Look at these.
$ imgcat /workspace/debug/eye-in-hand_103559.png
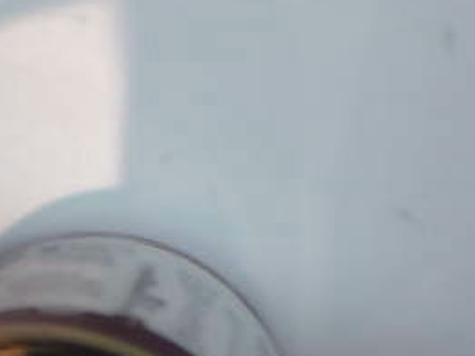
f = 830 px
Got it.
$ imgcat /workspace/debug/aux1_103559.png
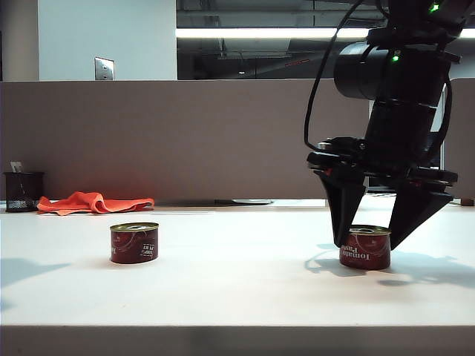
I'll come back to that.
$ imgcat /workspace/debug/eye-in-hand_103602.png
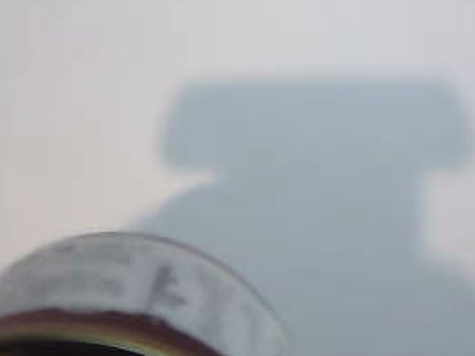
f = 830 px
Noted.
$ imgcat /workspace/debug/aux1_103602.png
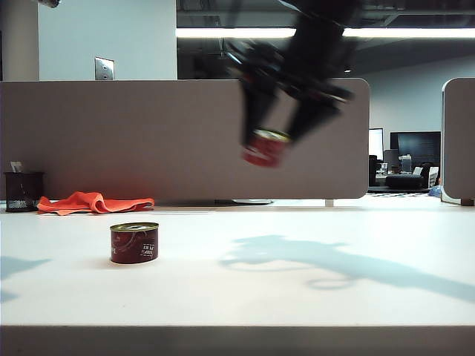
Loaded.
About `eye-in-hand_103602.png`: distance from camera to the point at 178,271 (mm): 96
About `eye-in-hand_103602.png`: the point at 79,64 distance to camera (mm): 244
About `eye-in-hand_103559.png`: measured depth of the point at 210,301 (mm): 98
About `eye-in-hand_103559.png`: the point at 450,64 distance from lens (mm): 108
